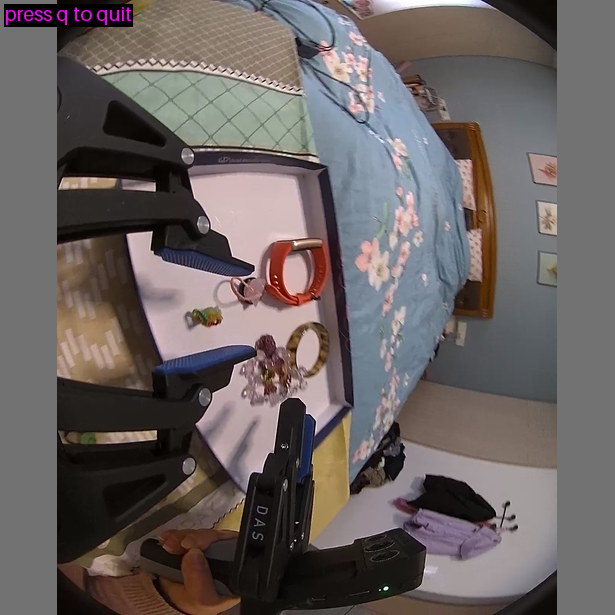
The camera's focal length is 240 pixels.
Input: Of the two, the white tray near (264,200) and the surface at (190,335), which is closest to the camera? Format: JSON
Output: {"value": "surface at (190,335)"}
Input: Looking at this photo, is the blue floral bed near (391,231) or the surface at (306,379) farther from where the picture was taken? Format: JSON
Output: {"value": "blue floral bed near (391,231)"}
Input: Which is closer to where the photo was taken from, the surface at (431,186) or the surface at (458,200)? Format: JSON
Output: {"value": "surface at (431,186)"}
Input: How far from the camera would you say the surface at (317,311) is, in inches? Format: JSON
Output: {"value_in": 10}
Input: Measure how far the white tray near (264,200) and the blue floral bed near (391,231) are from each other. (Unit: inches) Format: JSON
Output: {"value_in": 16}
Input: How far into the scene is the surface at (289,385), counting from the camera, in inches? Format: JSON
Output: {"value_in": 9}
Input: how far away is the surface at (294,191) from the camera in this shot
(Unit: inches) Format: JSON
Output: {"value_in": 8}
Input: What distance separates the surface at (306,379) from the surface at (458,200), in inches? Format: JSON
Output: {"value_in": 71}
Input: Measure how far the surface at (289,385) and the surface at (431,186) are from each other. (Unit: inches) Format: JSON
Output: {"value_in": 39}
